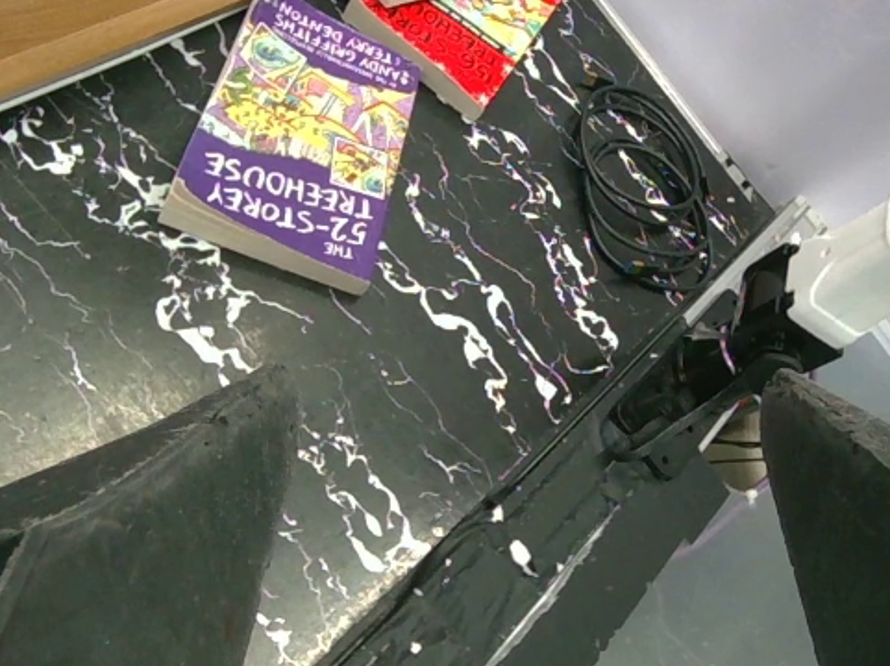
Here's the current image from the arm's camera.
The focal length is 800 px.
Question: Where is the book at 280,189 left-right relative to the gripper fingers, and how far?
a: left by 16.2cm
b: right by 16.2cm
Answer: a

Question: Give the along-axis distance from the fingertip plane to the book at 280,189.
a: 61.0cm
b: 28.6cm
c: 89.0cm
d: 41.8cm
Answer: b

